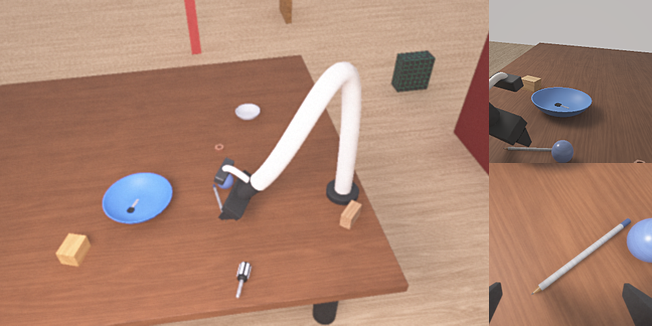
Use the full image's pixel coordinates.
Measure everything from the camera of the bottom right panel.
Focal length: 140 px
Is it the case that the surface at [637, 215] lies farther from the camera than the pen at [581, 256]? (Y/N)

Y

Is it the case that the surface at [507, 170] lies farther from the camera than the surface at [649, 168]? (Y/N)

N

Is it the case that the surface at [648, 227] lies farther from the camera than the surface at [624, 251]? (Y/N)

N

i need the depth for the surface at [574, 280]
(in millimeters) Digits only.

156

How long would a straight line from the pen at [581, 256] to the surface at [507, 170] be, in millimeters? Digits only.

157

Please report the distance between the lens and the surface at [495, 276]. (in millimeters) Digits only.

145

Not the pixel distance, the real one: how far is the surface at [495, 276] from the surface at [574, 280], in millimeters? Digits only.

85

